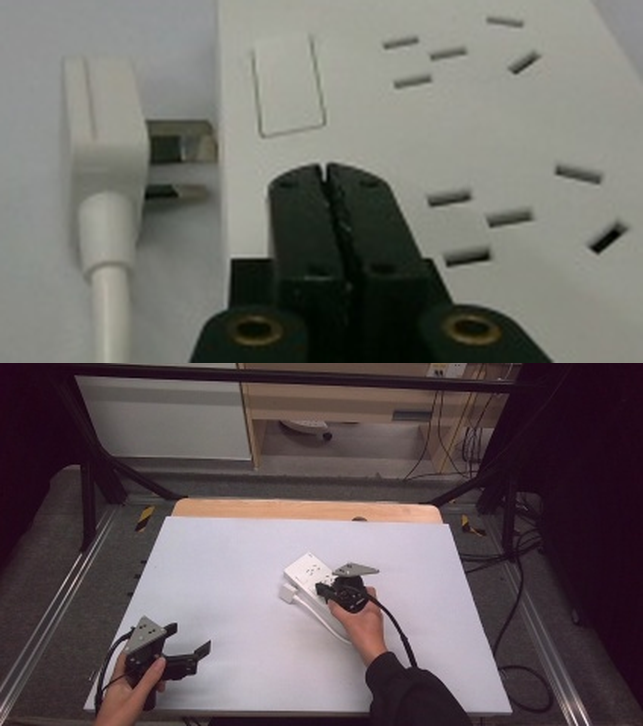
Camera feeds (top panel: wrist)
Subtracting the depth of the power strip at <475, 146> from that of the spot at pixel <41, 75> gives seven centimetres.
Subtracting the depth of the spot at pixel <312, 134> from that of the spot at pixel <19, 183> gives four centimetres.
Subtracting the depth of the spot at pixel <620, 198> from that of the spot at pixel <567, 32> gives three centimetres.
The distance from the camera to the spot at pixel <244, 268> comes out to nine centimetres.
The photo places the spot at pixel <641, 327> at a depth of eleven centimetres.
Straight-line distance, the power strip at <475, 146> to the spot at pixel <567, 32>: four centimetres.
